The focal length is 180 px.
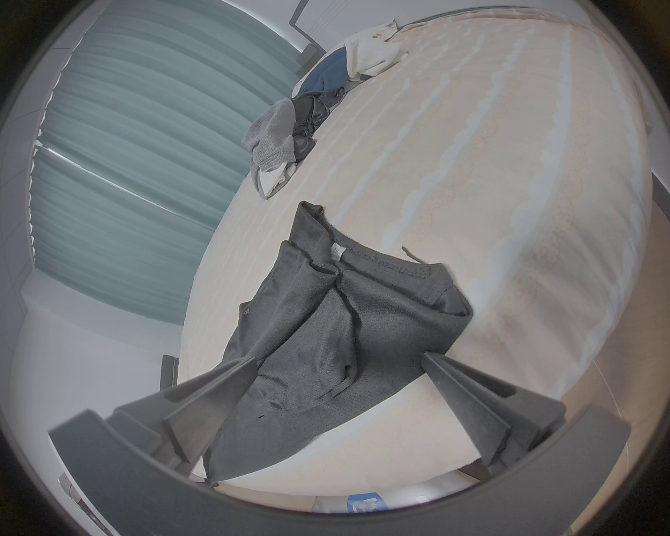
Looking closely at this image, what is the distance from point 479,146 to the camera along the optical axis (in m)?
0.102

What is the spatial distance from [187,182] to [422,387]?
184.0 centimetres

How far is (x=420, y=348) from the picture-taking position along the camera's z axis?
9.0 cm

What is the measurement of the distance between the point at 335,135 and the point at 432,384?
14.59 inches

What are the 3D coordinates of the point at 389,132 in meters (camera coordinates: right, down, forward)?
(0.067, -0.167, 0.184)

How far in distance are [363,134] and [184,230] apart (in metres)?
1.860

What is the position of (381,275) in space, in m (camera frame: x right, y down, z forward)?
(0.034, 0.005, 0.129)

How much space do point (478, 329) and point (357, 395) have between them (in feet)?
0.277

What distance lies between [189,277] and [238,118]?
5.467 ft

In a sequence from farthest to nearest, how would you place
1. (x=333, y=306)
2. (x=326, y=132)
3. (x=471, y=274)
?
1. (x=326, y=132)
2. (x=333, y=306)
3. (x=471, y=274)

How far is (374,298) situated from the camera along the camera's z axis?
117 millimetres

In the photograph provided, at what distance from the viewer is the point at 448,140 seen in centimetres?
12.4

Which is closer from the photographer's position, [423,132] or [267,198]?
[423,132]

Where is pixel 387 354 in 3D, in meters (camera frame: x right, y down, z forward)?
(0.032, 0.051, 0.100)

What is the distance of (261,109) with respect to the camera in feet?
3.489

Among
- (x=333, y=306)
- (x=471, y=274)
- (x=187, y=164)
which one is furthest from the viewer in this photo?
(x=187, y=164)

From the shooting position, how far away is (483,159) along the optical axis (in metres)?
0.098

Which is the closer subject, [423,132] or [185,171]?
[423,132]

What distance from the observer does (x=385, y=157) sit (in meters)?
0.174

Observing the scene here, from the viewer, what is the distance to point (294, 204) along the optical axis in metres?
0.289

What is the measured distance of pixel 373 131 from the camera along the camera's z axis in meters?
0.207

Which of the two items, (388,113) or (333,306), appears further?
(388,113)

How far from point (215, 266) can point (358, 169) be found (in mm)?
702
